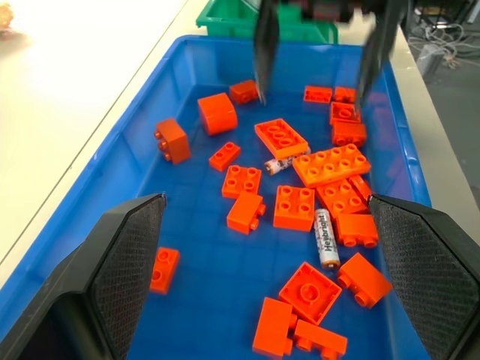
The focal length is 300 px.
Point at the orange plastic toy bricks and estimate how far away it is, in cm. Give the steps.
Position in the image: (295, 207)
Edges: (292, 229), (297, 188)
Size in pixels = √((297 − 292)² + (229 − 188)²) = 41 px
Physical size ≈ 3.3 cm
Distance from the camera = focal length × physical size / size in pixels = 300 × 3.3 / 41 = 24.1 cm
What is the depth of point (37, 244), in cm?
16.6
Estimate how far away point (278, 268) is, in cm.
21.2
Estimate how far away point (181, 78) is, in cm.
32.9
